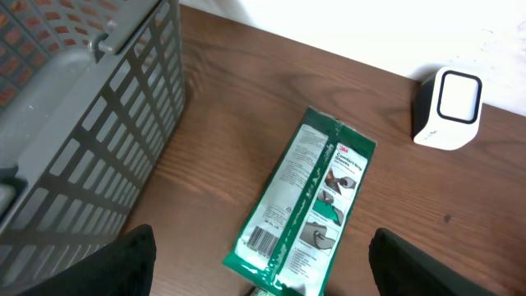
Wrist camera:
[request] Provide the 3D position vector of the long green packet in the camera's frame, axes x right, y down, z forward, in mm.
[reply] [24, 144, 361]
[request] Report the vector from the camera to the barcode as three numbers in mm, with axes x right, y down, z forward.
[reply] [-4, 129, 363]
